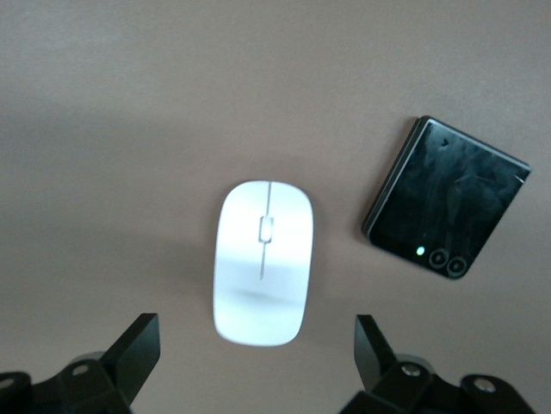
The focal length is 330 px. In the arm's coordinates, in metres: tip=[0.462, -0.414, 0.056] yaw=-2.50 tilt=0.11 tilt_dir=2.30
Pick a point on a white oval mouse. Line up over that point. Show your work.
White oval mouse: pixel (263, 263)
Going straight down, the gripper lands at: (260, 298)
Error right in the picture ~ 0.002 m
Error up in the picture ~ 0.023 m
Picture right, in the arm's axes = (cos(yaw), sin(yaw)) = (cos(-2.50), sin(-2.50)) = (-0.801, -0.598)
Picture up, in the arm's axes = (-sin(yaw), cos(yaw)) = (0.598, -0.801)
Move = error right * picture right + error up * picture up = 0.002 * (-0.801, -0.598) + 0.023 * (0.598, -0.801) = (0.012, -0.020) m
Goal = tip + move = (0.462, -0.414) + (0.012, -0.020) = (0.474, -0.434) m
Distance to move = sqrt(0.012**2 + (-0.020)**2) = 0.023 m
Lined up already (within 0.02 m)? 0.023 >= 0.02, so no
